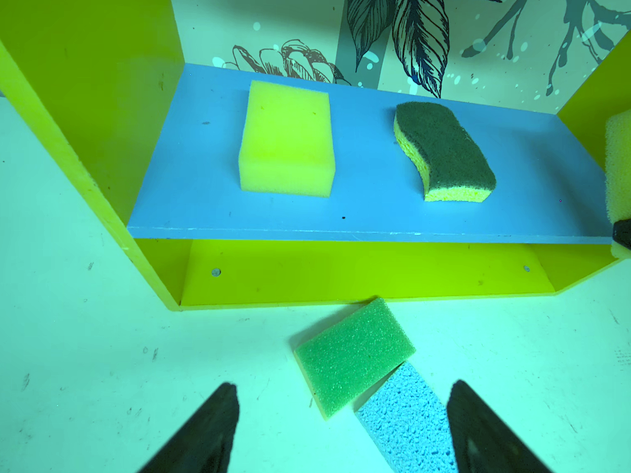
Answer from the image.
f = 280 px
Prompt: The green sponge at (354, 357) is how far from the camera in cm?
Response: 28.8 cm

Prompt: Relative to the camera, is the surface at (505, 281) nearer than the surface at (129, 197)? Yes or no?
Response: No

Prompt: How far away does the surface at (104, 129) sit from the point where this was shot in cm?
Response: 17.2 cm

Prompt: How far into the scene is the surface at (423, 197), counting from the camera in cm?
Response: 24.7 cm

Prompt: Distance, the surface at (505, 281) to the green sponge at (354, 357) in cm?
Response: 24.7 cm

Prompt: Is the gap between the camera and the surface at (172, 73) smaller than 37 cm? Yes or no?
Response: Yes

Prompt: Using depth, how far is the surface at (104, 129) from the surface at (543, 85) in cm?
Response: 72.6 cm

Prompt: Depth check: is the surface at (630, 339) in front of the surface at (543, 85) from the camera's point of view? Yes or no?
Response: Yes

